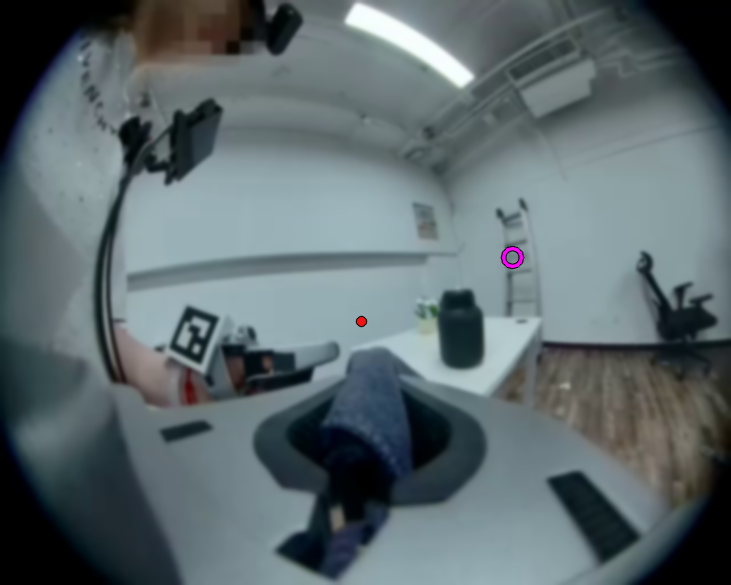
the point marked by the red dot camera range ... 2.0 meters
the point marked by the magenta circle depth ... 1.9 meters
